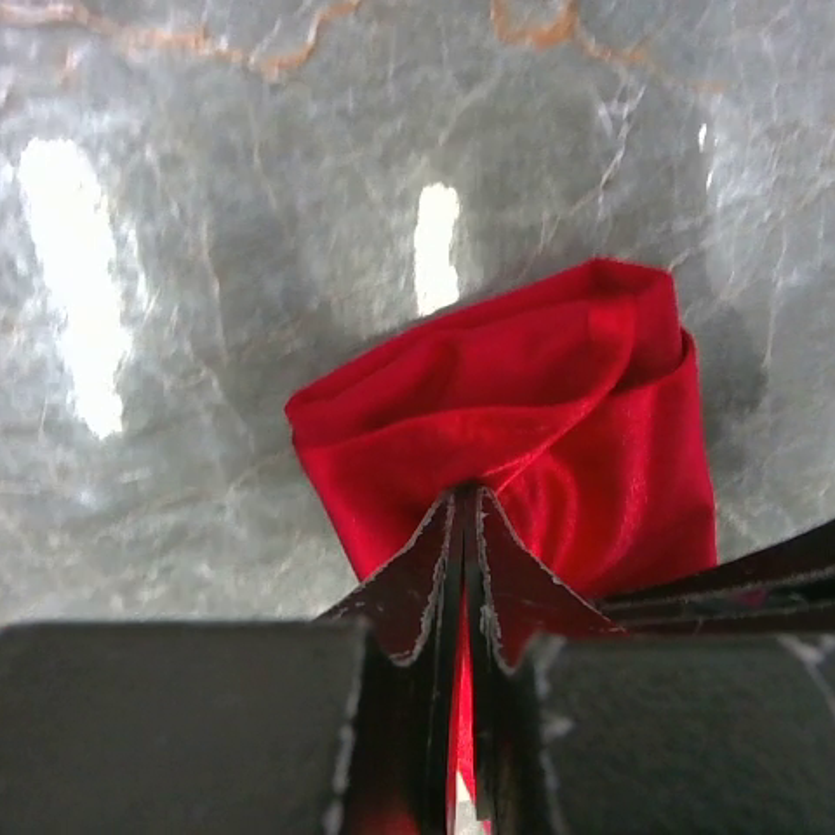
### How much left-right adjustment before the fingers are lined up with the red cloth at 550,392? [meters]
right 0.018 meters

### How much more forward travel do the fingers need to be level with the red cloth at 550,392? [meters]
~0.016 meters

